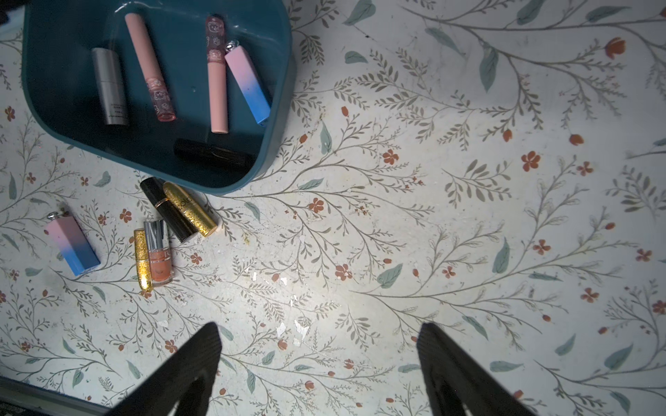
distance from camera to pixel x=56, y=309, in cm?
33.0 cm
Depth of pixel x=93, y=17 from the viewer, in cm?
23.5 cm
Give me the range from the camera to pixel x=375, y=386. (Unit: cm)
27.2 cm
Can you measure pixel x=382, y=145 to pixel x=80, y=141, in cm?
29.5 cm
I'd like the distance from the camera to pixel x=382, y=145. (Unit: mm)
240 mm
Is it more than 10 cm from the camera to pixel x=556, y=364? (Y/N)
Y
